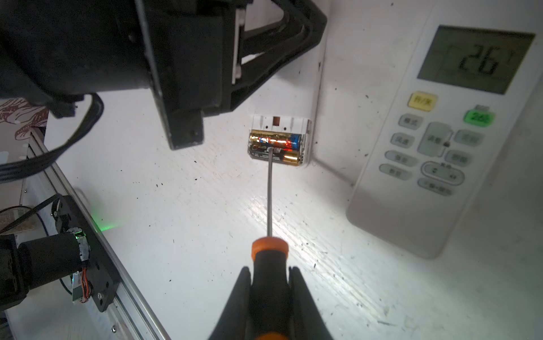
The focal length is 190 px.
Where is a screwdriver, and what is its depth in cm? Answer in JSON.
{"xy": [270, 306], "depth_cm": 7.1}
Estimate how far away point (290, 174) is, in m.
0.159
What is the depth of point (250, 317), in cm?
7.1
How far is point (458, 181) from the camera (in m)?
0.101
